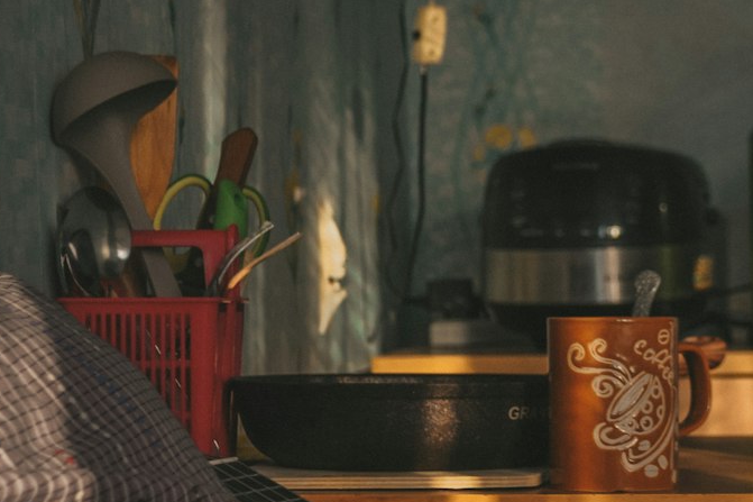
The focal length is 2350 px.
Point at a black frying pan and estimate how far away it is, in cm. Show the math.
Pixel: (396, 421)
Endpoints: (241, 418), (549, 425)
Apparent size = √((549 - 241)² + (425 - 418)²) = 308 px
Real size ≈ 17.7 cm
Distance from the camera = focal length × real size / apparent size = 2350 × 17.7 / 308 = 135.0 cm
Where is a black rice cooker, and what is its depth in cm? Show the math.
Pixel: (596, 234)
Endpoints: (483, 240), (723, 227)
Apparent size = √((723 - 483)² + (240 - 227)²) = 240 px
Real size ≈ 22.4 cm
Distance from the camera = focal length × real size / apparent size = 2350 × 22.4 / 240 = 219.3 cm
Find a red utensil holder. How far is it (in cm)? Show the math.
Pixel: (178, 338)
Endpoints: (139, 231), (221, 455)
Apparent size = √((221 - 139)² + (455 - 231)²) = 239 px
Real size ≈ 13.6 cm
Distance from the camera = focal length × real size / apparent size = 2350 × 13.6 / 239 = 133.7 cm
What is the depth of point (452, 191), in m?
2.633
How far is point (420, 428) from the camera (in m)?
1.343
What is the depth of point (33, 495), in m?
1.017
